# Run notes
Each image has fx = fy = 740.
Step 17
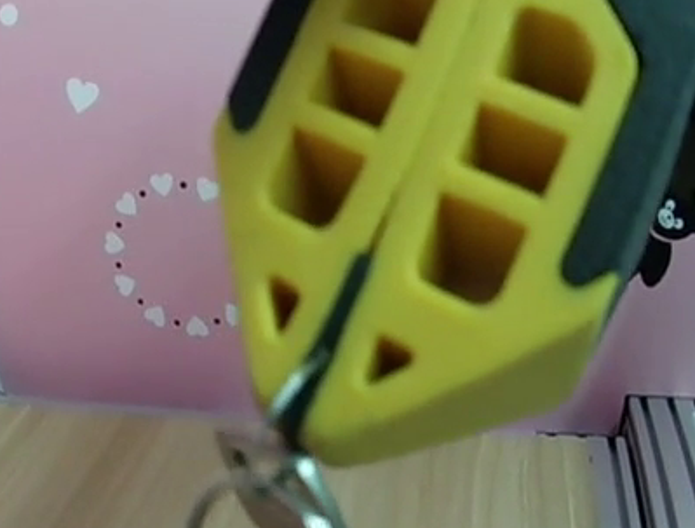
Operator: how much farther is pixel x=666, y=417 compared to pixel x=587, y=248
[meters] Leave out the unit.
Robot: 0.562
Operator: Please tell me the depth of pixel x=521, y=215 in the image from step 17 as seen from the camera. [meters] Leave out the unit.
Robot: 0.078
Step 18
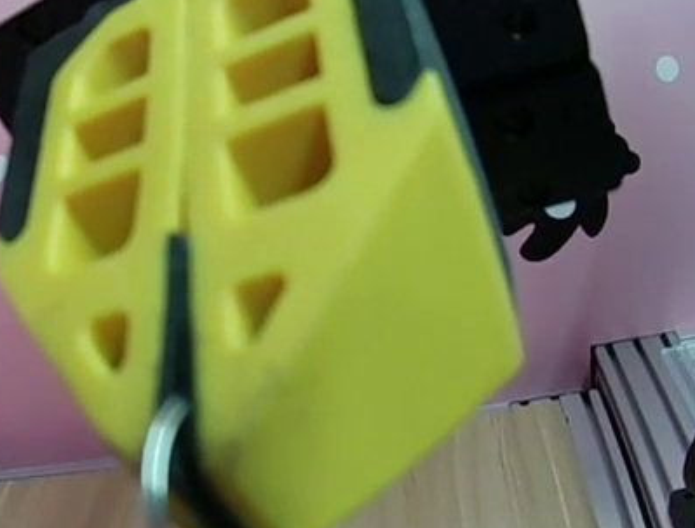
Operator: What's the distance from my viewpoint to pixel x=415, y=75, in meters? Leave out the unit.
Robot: 0.067
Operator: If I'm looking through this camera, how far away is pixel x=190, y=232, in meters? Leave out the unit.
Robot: 0.067
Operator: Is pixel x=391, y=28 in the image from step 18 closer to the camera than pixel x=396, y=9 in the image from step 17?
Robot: Yes.
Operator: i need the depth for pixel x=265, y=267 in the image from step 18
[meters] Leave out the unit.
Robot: 0.062
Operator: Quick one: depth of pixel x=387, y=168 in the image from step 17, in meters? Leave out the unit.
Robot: 0.084
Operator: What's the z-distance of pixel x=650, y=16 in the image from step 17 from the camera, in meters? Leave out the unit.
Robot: 0.076
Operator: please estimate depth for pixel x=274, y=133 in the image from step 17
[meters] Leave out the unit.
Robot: 0.090
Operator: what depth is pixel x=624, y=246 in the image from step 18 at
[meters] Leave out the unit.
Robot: 0.651
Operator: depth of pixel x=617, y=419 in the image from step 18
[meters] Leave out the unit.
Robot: 0.599
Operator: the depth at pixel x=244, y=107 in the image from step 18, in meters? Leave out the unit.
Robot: 0.079
